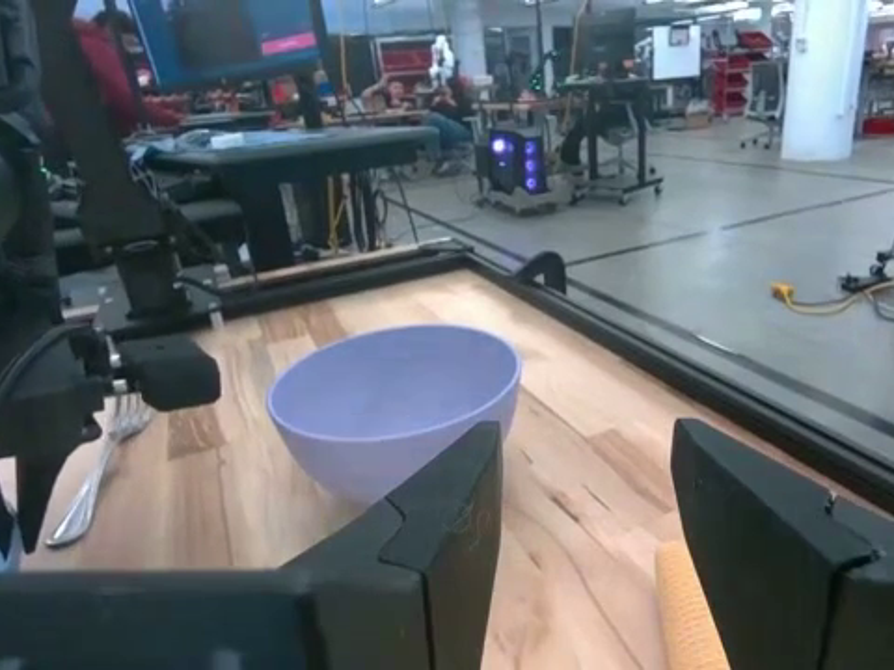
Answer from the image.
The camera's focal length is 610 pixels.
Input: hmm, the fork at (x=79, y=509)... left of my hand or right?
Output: Left
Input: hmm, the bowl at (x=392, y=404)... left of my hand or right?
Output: Left
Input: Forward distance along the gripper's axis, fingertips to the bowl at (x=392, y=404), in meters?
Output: 0.285 meters
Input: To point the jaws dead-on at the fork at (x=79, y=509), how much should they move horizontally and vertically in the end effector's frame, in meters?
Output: Left by 0.298 meters; down by 0.179 meters
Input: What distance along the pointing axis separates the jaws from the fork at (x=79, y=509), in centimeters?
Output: 22.2 centimeters
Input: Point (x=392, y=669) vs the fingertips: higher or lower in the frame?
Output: Lower
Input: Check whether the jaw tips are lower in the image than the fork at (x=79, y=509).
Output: No
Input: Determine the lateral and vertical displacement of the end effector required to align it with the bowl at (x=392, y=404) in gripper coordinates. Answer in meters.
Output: Left by 0.108 meters; down by 0.137 meters
